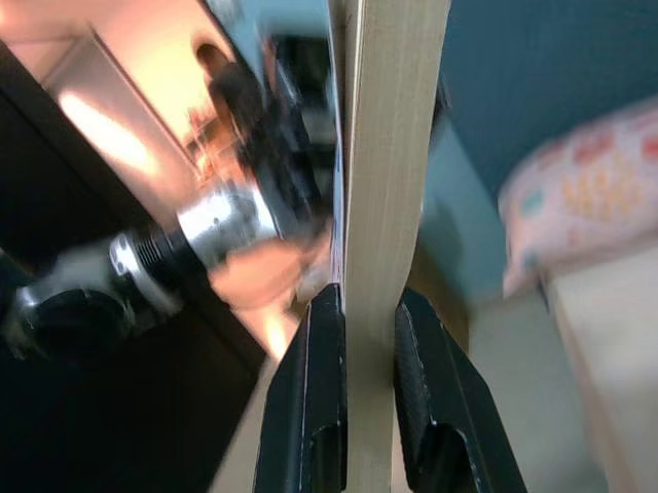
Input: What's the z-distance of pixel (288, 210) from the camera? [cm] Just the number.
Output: 26.3
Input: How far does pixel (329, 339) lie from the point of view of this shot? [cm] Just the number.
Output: 7.9
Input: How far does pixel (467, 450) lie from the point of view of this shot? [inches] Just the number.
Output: 2.5
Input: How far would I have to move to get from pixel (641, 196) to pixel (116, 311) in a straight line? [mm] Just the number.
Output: 785
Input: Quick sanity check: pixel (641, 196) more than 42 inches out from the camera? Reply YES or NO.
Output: NO
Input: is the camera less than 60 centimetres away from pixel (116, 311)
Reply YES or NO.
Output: YES
